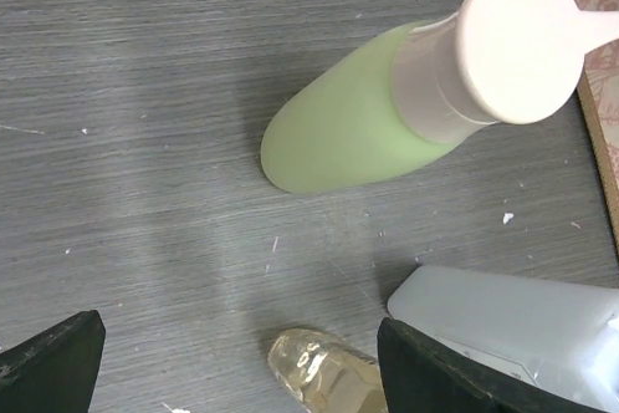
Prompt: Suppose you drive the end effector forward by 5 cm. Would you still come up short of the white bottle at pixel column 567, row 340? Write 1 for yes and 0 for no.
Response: 0

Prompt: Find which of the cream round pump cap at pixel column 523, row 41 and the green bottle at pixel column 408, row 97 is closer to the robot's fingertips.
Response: green bottle

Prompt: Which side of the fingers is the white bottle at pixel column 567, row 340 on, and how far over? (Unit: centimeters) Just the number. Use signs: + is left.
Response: -13.9

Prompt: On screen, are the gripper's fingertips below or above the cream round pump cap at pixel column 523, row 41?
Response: below

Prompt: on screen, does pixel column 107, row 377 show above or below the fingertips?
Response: below

